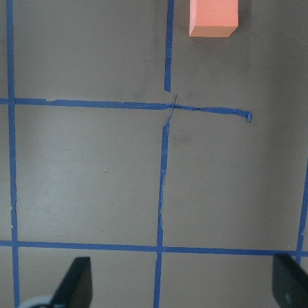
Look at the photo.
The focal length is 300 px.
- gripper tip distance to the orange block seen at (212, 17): 341 mm
